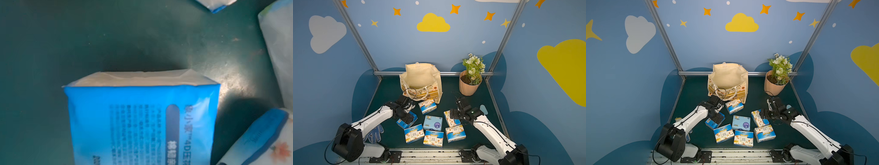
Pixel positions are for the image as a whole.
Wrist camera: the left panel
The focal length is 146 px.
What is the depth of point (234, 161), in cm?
14.3
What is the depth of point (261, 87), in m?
0.14
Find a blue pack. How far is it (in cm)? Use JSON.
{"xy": [142, 135], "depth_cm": 8.2}
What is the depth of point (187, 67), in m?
0.14
